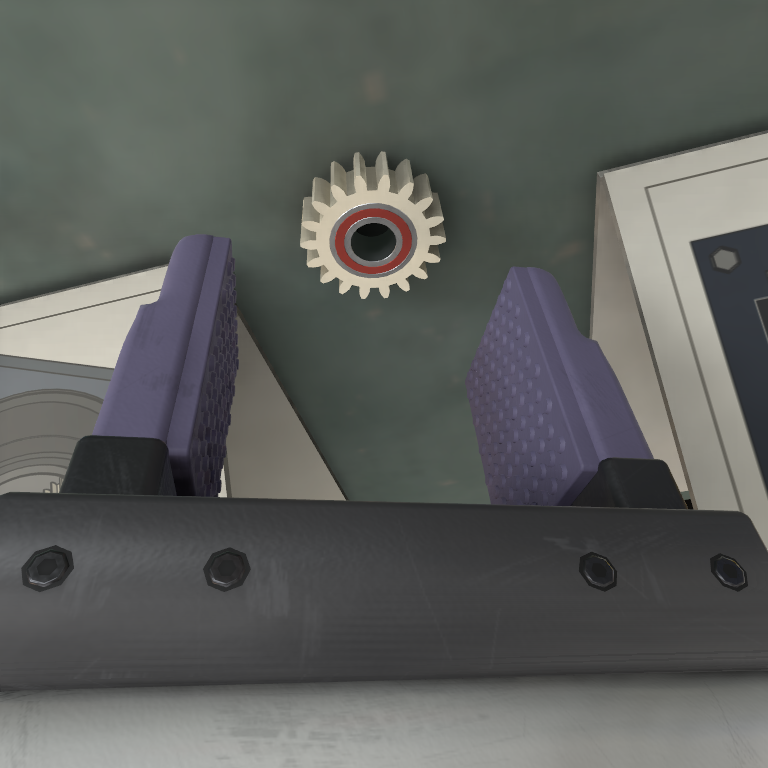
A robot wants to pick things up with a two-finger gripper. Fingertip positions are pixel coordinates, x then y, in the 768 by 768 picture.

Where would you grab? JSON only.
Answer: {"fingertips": [[263, 230], [482, 213]]}

